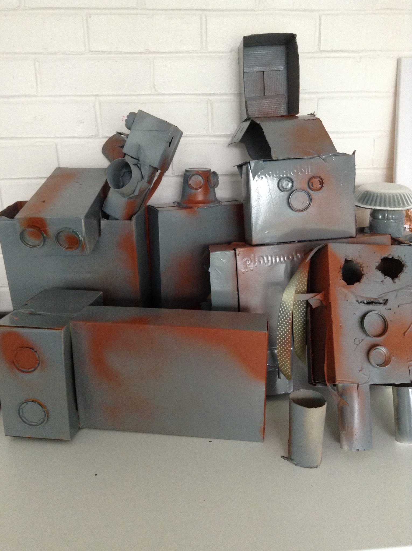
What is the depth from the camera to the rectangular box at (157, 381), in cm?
80.1
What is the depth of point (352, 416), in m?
0.74
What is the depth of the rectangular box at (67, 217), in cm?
91.9
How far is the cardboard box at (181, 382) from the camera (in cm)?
80.1
